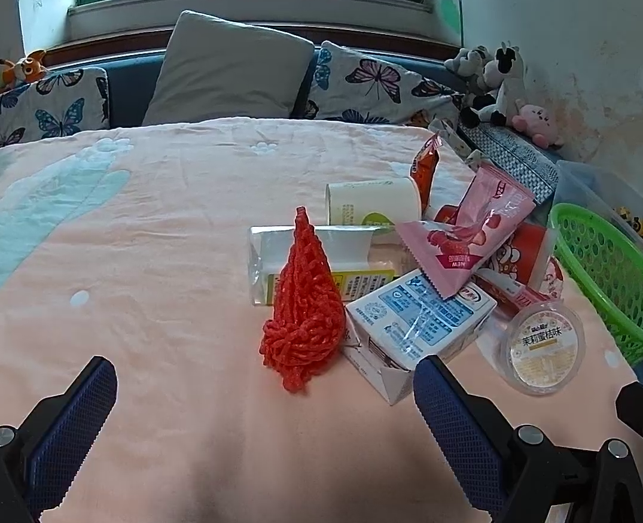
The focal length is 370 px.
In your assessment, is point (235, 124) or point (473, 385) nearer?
point (473, 385)

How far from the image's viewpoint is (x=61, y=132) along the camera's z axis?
100.5 centimetres

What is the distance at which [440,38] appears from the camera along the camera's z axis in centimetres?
171.9

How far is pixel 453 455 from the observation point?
8.5 cm

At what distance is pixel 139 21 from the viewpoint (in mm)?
1471

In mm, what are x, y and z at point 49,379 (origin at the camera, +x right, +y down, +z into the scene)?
(-187, 86, 197)

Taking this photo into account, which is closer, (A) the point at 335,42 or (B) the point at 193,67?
(B) the point at 193,67

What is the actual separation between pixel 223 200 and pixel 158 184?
0.097 m

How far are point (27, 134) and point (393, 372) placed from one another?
4.645ft

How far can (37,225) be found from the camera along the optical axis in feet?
1.093

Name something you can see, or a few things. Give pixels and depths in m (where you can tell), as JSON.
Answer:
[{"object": "blue-white milk carton", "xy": [417, 327], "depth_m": 0.229}, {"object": "pink snack wrapper", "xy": [471, 225], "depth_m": 0.279}, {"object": "green mesh basket", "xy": [615, 280]}, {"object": "clear lidded pudding cup", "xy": [542, 346]}, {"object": "red foam net", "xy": [302, 303]}]

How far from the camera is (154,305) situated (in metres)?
0.269

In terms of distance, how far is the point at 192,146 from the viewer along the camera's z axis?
51.0 cm

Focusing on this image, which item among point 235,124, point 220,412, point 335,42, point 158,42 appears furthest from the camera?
point 335,42

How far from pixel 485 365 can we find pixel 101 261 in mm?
347

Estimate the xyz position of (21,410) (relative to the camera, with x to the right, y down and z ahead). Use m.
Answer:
(-0.197, 0.105, 0.172)

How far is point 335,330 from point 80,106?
1.304 metres

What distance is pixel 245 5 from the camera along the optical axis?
1571mm
